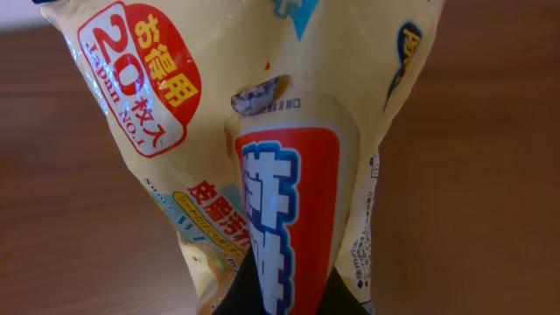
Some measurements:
(1) Could you tell me how far apart point x=479, y=131 and point x=50, y=182 really are?
Solution: 15.0 in.
(2) Could you tell me how far apart point x=478, y=150 and point x=493, y=203 really are?
Solution: 2.0 in.
(3) Could you tell me how far apart point x=534, y=54 and point x=468, y=186 really are?
Solution: 5.9 in.
(4) Find the depth of point x=478, y=150.
Solution: 10.4 in.
(5) Tell me how far into the scene point x=479, y=131 sits, measured from the camera.
Solution: 10.5 in.
